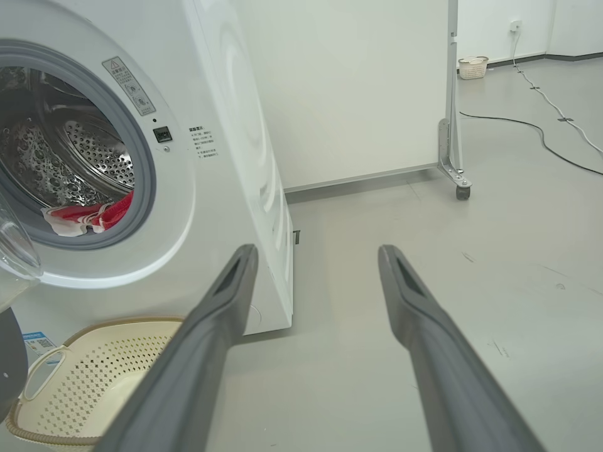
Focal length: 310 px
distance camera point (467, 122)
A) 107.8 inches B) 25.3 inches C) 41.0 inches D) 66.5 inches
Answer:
D
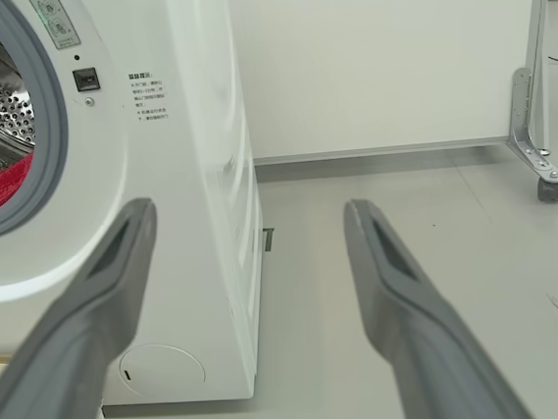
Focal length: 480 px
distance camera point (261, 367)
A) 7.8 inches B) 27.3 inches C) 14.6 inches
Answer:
B
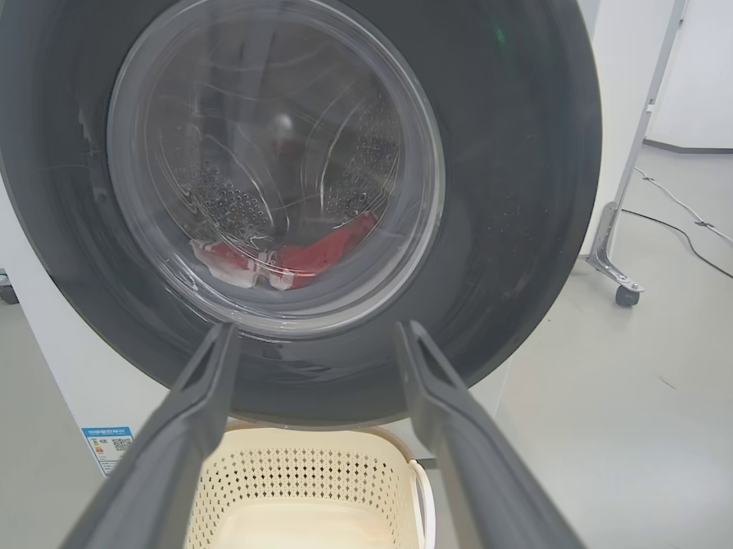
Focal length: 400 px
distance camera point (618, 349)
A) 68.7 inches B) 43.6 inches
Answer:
B
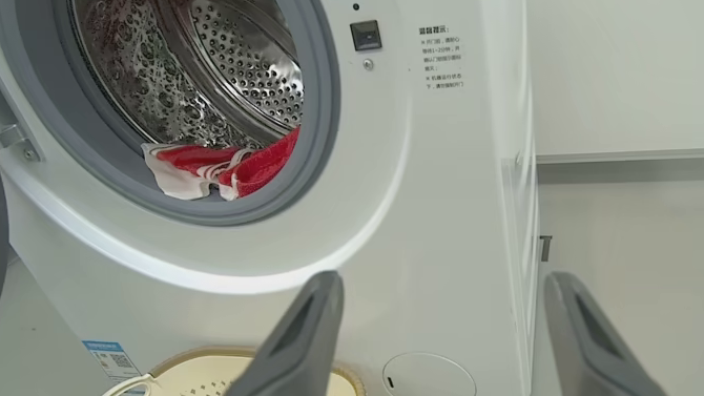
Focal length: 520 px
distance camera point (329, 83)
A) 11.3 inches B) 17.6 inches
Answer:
B
